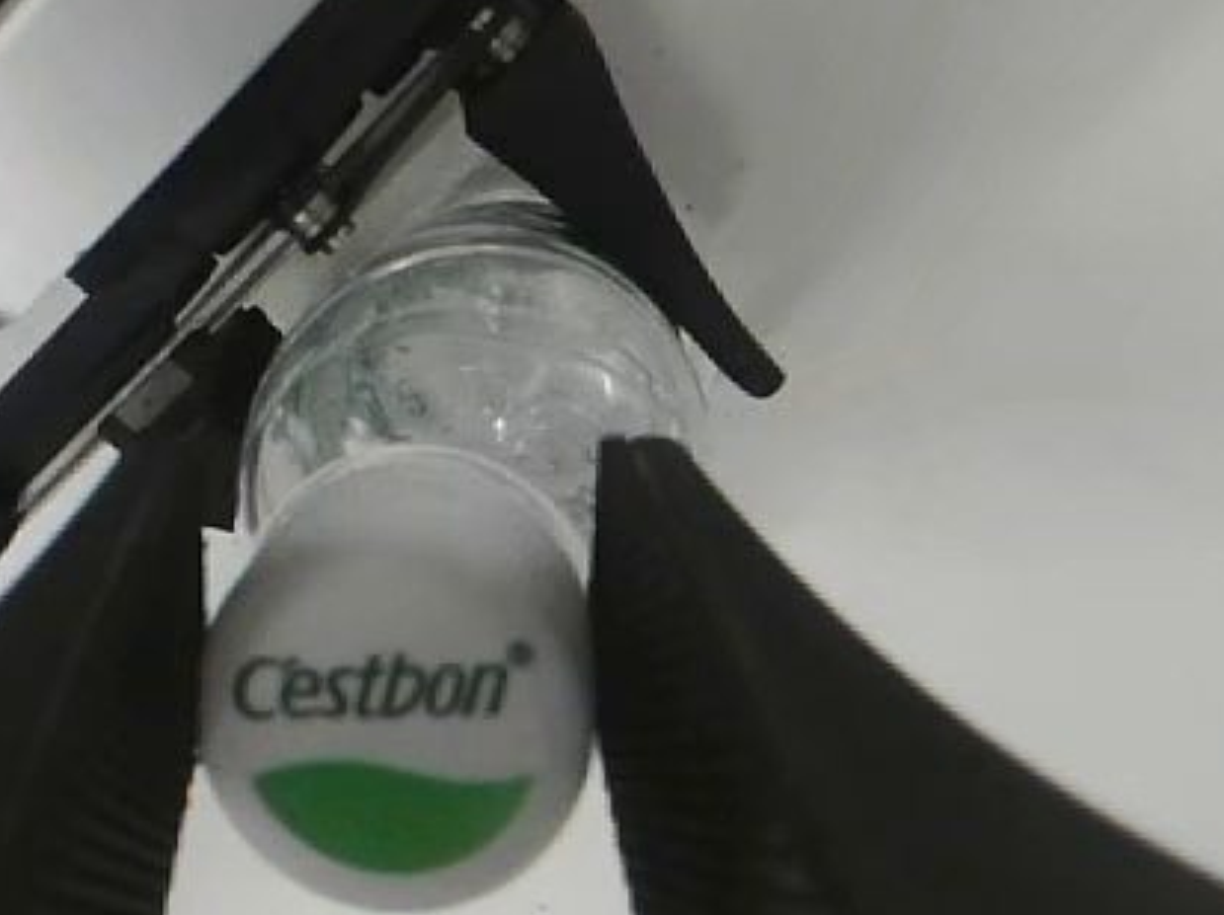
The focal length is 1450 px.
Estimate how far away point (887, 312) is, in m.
0.30
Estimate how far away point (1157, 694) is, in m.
0.30
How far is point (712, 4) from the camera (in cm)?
30.0
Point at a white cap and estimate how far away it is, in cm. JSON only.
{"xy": [395, 670], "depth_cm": 11.3}
